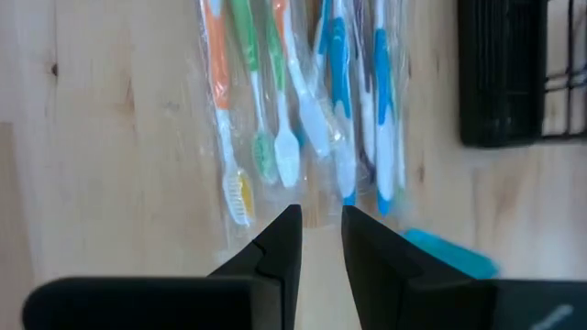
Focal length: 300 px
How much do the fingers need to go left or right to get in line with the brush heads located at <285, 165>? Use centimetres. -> Around 1.6 cm left.
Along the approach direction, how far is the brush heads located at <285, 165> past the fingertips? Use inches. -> Around 2.9 in forward.
